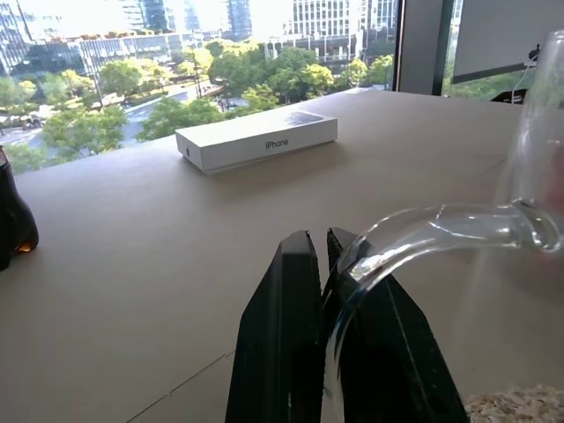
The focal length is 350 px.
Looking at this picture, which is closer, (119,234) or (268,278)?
(268,278)

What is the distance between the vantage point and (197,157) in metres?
0.370

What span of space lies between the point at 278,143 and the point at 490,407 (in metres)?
0.313

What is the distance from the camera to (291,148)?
0.405 metres

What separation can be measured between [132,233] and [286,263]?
23.6cm

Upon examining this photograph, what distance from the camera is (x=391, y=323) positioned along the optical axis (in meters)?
0.065

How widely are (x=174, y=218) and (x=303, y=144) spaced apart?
0.598ft

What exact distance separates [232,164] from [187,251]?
0.506 ft

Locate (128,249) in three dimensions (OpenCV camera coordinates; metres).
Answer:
(-0.118, 0.028, 0.255)

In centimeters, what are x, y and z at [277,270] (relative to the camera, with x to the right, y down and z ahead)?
(-0.3, 1.2, 7.5)

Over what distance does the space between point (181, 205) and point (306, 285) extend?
0.266m

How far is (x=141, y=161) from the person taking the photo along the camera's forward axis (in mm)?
435

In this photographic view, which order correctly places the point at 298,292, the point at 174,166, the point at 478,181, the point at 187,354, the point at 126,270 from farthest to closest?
the point at 174,166 > the point at 478,181 > the point at 126,270 > the point at 187,354 > the point at 298,292

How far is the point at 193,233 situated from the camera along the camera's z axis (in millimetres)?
266

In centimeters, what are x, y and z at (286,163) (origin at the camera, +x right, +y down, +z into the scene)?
(-0.5, -5.1, 39.1)

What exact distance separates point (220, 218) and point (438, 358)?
0.238 metres

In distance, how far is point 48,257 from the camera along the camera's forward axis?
25.3cm

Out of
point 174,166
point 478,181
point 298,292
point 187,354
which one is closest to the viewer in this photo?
point 298,292

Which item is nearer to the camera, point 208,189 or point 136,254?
point 136,254

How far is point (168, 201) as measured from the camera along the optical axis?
12.81 inches

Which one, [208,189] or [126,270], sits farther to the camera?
[208,189]

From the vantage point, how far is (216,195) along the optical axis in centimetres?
33.0

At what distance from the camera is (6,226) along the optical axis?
0.769 ft
